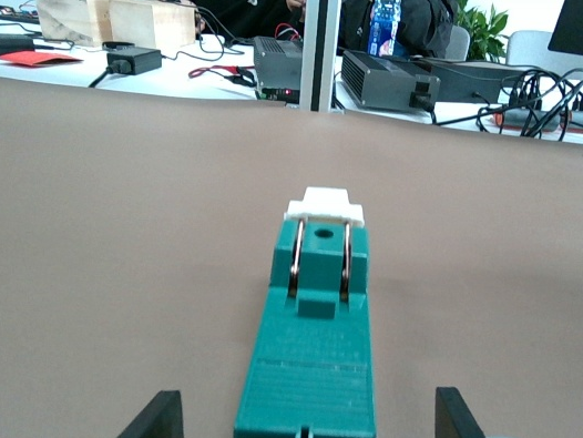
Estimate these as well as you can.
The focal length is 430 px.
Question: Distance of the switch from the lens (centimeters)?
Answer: 15.2 cm.

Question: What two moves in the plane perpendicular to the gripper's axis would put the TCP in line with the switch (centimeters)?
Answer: Right 0.1 cm, then up 2.5 cm.

